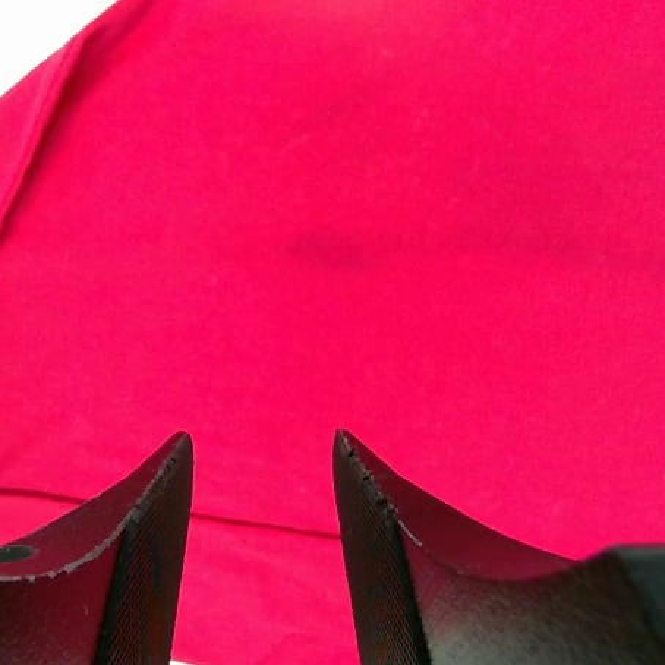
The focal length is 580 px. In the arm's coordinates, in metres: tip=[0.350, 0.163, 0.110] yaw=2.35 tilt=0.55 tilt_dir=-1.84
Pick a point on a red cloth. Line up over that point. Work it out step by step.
Red cloth: at (259, 226)
Going straight down, the gripper lands at: (336, 314)
Offset right in the image: about -0.033 m
Offset up in the image: about 0.034 m
Image right, in the arm's axes = (cos(yaw), sin(yaw)) = (cos(2.35), sin(2.35)) = (-0.703, 0.711)
Image up, in the arm's axes = (-sin(yaw), cos(yaw)) = (-0.711, -0.703)
Move = offset right * image right + offset up * image up = -0.033 * (-0.703, 0.711) + 0.034 * (-0.711, -0.703) = (-0.001, -0.047) m
Goal = tip + move = (0.350, 0.163) + (-0.001, -0.047) = (0.349, 0.116) m
Distance to move = sqrt((-0.001)^2 + (-0.047)^2) = 0.047 m
Lined up before moving (within 0.02 m)? 0.047 >= 0.02, so no
